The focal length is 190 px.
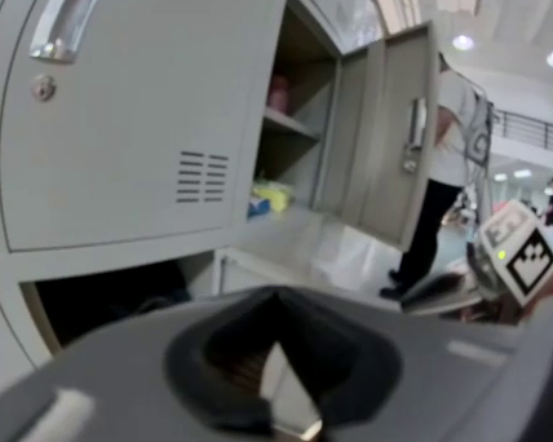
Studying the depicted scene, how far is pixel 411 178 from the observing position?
0.911ft

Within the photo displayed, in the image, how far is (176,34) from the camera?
0.424 ft

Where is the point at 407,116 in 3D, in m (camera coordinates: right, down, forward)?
(0.232, -0.174, 0.270)

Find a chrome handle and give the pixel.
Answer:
(67,9)

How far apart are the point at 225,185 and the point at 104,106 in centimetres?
16.7

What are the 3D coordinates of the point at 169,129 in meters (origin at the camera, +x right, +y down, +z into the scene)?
(-0.112, -0.092, 0.172)

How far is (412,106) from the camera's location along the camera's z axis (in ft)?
0.846

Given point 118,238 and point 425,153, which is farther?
point 425,153

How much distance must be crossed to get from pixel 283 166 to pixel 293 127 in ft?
0.662

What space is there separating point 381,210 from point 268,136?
1.513ft

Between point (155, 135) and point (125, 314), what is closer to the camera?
point (155, 135)

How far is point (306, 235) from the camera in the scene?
1.617ft

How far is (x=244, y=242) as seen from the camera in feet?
1.059

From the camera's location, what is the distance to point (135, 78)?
0.410ft

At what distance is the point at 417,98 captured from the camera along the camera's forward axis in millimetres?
247

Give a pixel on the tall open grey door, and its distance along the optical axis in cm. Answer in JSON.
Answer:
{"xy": [394, 138], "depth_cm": 29.9}

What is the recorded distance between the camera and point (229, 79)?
0.197 meters

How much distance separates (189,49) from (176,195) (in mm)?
164

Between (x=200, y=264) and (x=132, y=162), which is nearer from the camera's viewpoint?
(x=132, y=162)
